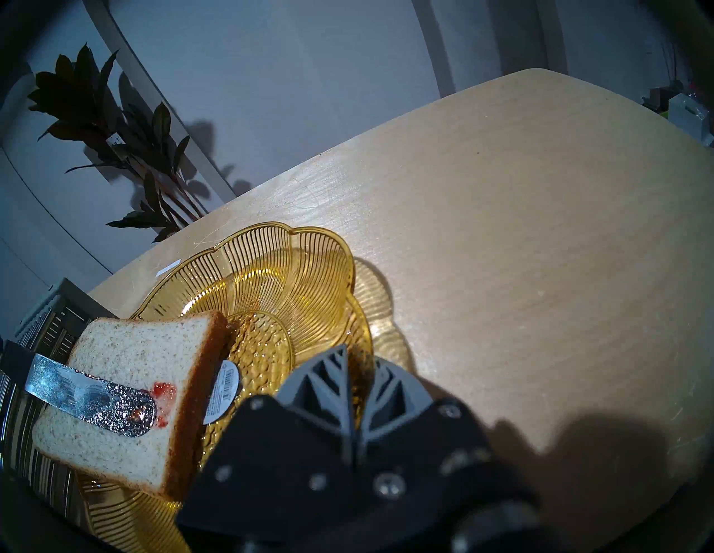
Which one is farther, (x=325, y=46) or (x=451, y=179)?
(x=325, y=46)

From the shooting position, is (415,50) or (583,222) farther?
(415,50)

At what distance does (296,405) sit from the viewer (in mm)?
78

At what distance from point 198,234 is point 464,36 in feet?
5.601

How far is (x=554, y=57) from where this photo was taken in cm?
120.6

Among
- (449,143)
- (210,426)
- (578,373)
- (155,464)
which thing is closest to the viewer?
(578,373)

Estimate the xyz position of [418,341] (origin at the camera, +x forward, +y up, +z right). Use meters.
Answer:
(0.128, -0.031, 0.031)

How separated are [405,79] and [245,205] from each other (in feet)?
4.218

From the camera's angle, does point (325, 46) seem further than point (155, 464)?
Yes

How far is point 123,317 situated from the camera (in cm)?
29.0

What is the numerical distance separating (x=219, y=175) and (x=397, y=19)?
1242 mm

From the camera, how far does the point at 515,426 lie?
0.293ft

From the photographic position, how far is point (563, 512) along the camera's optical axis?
64 millimetres

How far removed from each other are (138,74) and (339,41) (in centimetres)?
100.3

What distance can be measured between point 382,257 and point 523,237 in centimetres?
8.1

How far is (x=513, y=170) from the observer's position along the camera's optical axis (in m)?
0.176

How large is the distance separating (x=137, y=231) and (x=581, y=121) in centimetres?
225.1

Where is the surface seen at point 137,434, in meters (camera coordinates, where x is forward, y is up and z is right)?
(0.128, -0.088, -0.121)

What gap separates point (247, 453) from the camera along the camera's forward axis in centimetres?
6.0

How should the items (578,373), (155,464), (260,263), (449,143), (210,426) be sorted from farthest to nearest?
1. (449,143)
2. (260,263)
3. (210,426)
4. (155,464)
5. (578,373)

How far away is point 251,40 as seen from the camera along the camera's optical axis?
1133 millimetres

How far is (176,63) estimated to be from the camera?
1133 mm

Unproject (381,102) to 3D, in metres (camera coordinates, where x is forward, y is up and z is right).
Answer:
(1.270, 0.865, 0.136)
